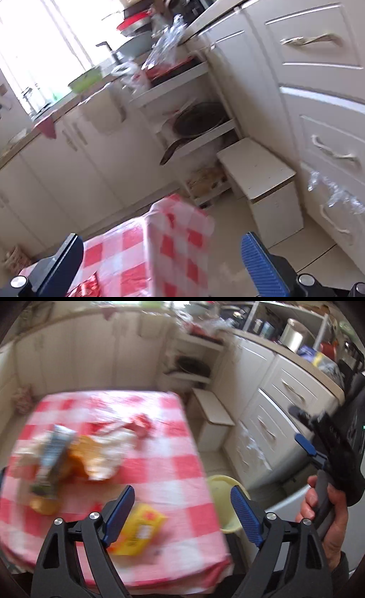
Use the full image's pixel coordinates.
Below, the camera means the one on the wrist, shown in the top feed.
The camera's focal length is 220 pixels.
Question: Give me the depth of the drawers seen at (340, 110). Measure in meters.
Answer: Depth: 0.324 m.

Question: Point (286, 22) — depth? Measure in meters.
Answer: It's roughly 0.335 m from the lens.

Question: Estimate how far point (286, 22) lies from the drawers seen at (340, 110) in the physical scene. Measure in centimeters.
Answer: ~18.8 cm

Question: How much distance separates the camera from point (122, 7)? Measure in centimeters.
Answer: Maybe 123.5 cm.

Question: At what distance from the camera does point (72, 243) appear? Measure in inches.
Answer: Point (72, 243) sits about 3.4 in away.

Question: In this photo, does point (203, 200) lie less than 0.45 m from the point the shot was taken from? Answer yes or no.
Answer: no

